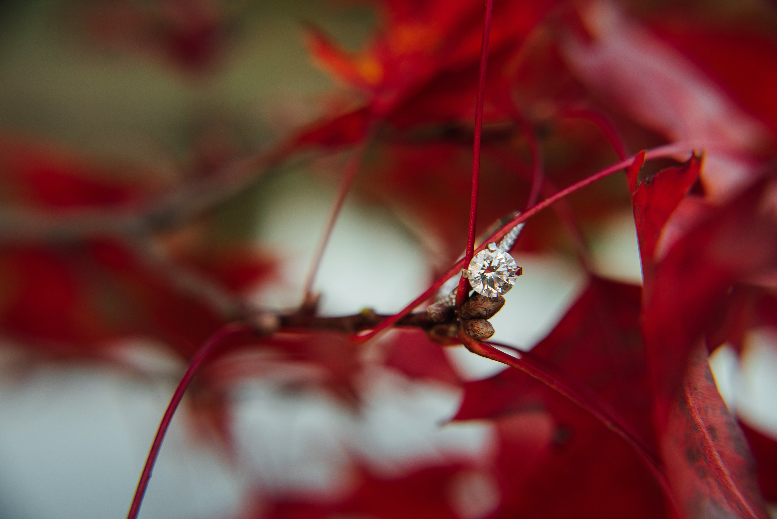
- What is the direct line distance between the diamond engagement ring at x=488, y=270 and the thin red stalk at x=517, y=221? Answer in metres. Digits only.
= 0.007
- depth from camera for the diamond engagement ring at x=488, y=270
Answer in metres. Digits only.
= 0.061
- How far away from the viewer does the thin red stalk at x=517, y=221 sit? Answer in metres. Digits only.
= 0.063
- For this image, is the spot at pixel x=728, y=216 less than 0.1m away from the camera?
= Yep.
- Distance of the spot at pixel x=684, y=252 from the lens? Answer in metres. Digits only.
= 0.066
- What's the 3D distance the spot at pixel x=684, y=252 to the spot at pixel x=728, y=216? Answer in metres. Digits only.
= 0.006
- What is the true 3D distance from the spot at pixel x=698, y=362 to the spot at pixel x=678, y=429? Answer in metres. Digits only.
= 0.009
